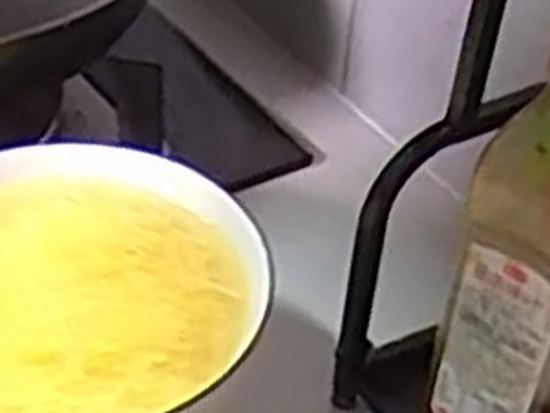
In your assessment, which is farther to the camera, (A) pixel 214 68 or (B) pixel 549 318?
(A) pixel 214 68

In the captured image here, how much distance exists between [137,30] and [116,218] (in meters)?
0.332

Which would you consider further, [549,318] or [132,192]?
[132,192]

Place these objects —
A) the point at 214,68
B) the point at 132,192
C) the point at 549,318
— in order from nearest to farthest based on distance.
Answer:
the point at 549,318, the point at 132,192, the point at 214,68

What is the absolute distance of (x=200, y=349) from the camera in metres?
0.551

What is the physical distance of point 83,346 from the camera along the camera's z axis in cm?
54.1

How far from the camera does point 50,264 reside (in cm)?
58.4

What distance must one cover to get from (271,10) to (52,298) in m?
0.405

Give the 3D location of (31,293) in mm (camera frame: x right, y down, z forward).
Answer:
(-119, 42, 564)

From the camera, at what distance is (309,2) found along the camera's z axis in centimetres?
86.0

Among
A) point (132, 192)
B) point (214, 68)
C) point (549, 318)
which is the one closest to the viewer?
point (549, 318)

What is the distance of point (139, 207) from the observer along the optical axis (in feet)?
2.021

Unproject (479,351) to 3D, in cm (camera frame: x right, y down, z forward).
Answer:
(8.6, 6.3, 51.8)

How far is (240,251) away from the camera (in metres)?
0.586

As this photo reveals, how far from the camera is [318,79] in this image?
0.835 m

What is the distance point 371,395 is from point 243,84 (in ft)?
0.981

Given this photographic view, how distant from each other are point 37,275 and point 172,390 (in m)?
0.098

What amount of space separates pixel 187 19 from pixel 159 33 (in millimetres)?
34

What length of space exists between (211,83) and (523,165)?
46.0 cm

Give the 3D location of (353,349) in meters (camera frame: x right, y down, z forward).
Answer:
(0.039, 0.074, 0.608)

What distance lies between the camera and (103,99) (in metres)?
0.781

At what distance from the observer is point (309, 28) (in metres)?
0.873
